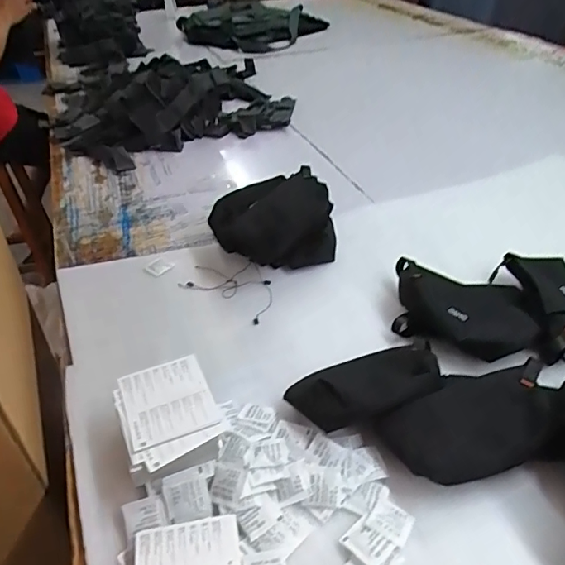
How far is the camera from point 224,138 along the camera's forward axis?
4.515ft

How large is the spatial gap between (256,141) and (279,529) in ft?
3.66

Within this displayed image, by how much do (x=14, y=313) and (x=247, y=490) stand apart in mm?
762

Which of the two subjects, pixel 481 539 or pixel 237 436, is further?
pixel 237 436

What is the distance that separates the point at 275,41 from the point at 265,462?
8.513 ft

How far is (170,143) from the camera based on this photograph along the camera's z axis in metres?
1.28

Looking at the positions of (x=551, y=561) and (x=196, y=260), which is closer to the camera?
(x=551, y=561)

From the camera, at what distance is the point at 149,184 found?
1.10 meters

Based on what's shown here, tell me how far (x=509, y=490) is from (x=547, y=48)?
2278 millimetres

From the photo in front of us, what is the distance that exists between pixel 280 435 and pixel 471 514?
20.7cm

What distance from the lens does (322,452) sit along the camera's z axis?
52.7 cm

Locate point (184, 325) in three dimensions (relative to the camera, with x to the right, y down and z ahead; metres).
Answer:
(-0.155, 0.068, 0.777)

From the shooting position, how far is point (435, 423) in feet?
1.76

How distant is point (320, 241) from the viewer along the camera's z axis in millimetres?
849

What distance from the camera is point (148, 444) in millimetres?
492

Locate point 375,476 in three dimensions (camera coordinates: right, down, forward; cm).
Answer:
(9.8, 20.4, 51.8)

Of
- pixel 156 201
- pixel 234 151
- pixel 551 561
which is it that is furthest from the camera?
pixel 234 151

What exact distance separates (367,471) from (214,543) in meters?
0.17

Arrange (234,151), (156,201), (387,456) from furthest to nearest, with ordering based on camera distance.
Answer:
(234,151) → (156,201) → (387,456)

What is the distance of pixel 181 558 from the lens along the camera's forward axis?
1.457ft

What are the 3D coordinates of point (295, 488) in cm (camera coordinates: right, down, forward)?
(1.3, 21.0, 50.2)

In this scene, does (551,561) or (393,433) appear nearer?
(551,561)

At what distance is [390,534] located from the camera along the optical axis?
467 millimetres
